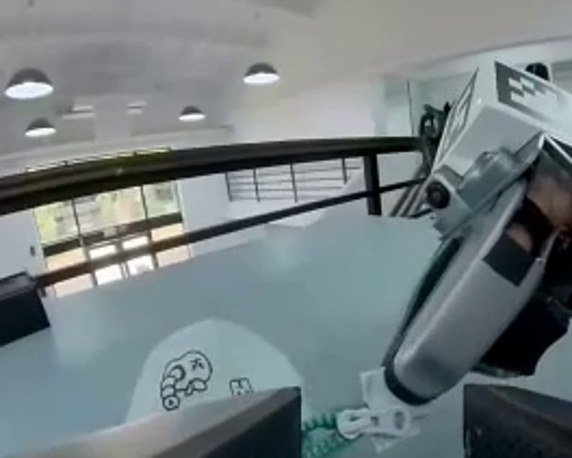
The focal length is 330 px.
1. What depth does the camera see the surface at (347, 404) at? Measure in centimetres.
Roughly 24.6 centimetres.
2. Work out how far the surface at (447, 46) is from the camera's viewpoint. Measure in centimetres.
Close to 388.4 centimetres.
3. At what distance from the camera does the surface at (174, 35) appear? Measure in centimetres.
About 497.6 centimetres.
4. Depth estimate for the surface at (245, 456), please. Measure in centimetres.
That's 7.0 centimetres.
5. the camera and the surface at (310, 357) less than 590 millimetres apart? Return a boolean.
true
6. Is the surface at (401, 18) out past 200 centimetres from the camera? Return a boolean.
true
